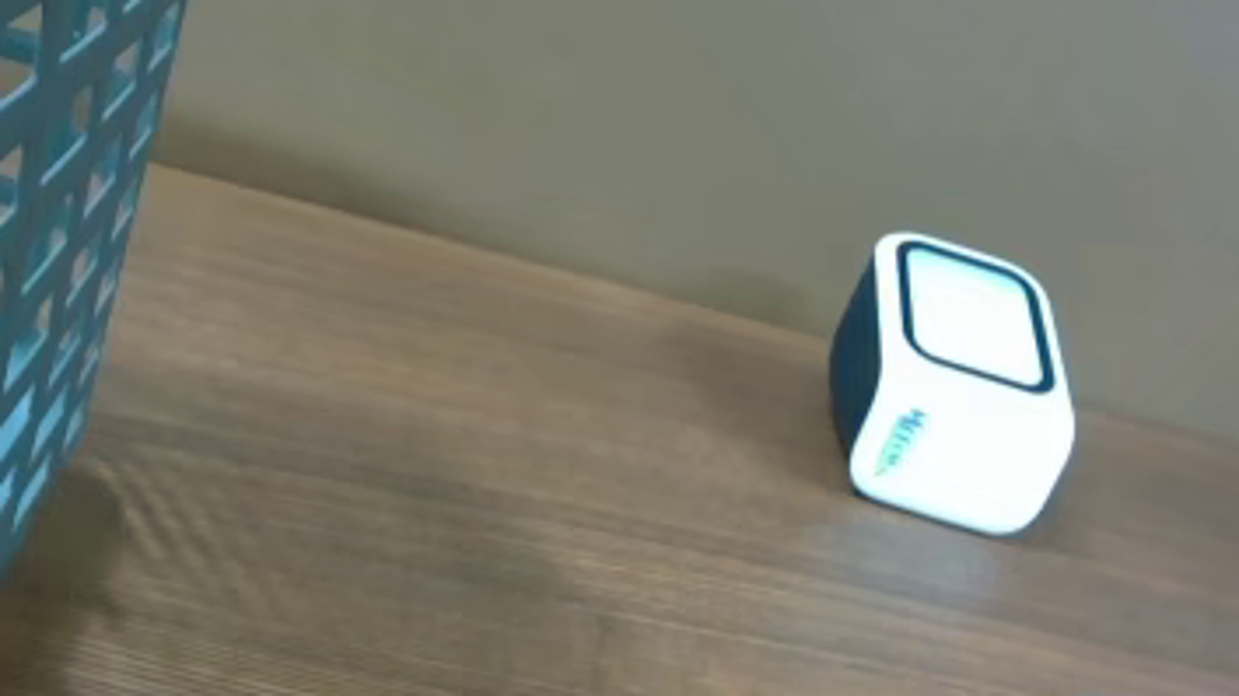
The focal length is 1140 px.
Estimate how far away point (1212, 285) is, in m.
0.626
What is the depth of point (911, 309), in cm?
51.1
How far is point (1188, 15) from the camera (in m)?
0.553
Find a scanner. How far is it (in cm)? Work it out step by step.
Location: (960, 389)
Edge pixels: (833, 348), (1074, 422)
Span in the image = √((1074 - 833)² + (422 - 348)²) = 252 px
Actual span ≈ 11.0 cm
Distance from the camera = focal length · actual span / span in the image = 1140 · 11.0 / 252 = 49.8 cm
